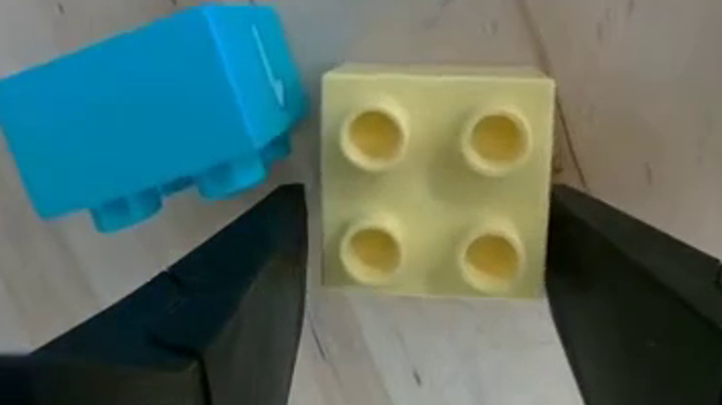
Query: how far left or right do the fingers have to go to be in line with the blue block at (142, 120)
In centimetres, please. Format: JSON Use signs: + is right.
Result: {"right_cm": -3.7}
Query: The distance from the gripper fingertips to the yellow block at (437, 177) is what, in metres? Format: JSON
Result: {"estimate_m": 0.027}
